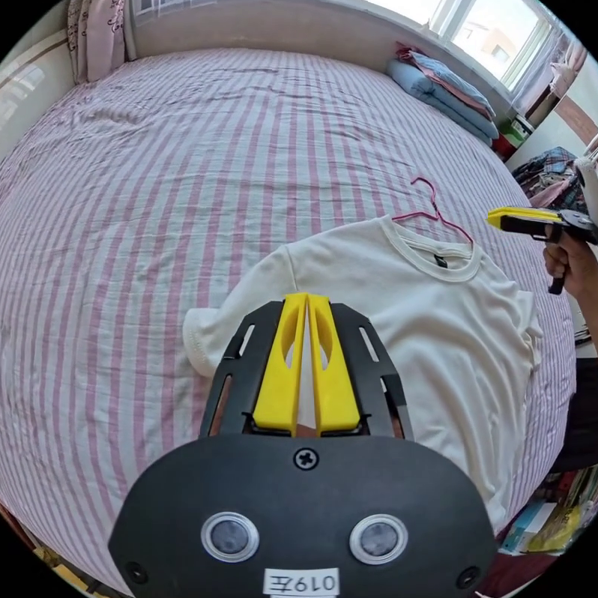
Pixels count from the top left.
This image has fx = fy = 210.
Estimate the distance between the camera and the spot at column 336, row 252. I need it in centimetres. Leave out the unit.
23.0

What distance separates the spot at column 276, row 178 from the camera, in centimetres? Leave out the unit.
25.4

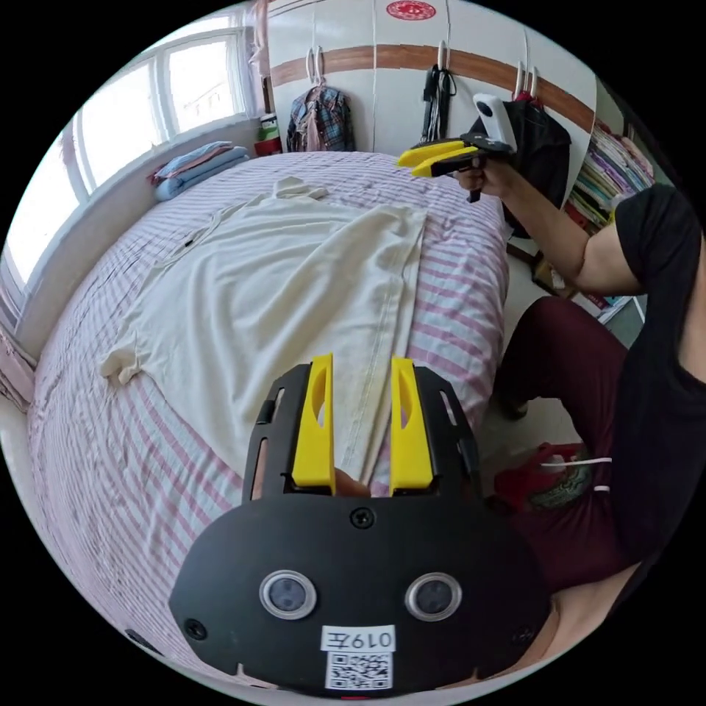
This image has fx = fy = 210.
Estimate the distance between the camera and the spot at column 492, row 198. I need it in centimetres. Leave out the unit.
41.6

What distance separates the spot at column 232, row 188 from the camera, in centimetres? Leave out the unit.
49.3

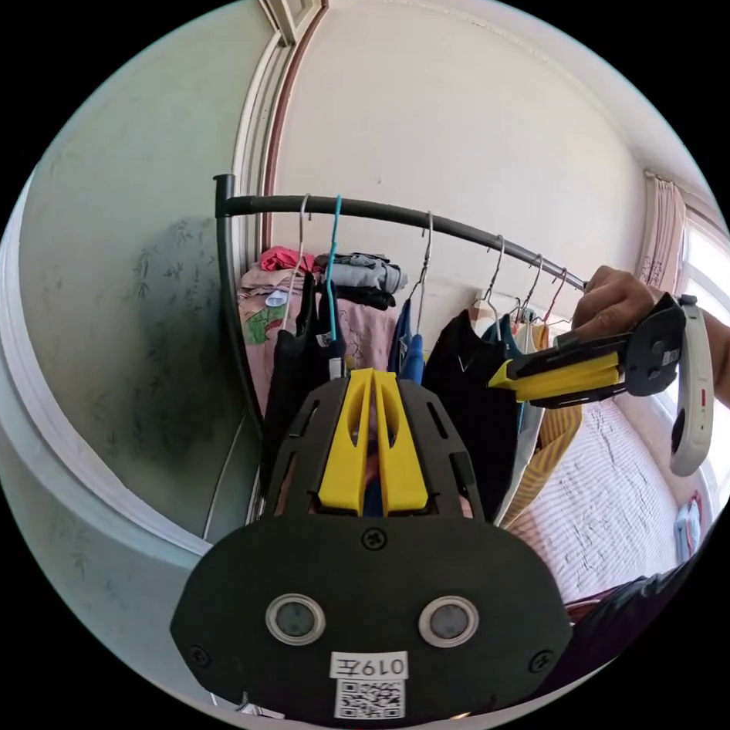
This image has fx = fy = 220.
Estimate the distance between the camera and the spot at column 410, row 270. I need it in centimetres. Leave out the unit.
90.8

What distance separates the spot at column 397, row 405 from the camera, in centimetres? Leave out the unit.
9.4

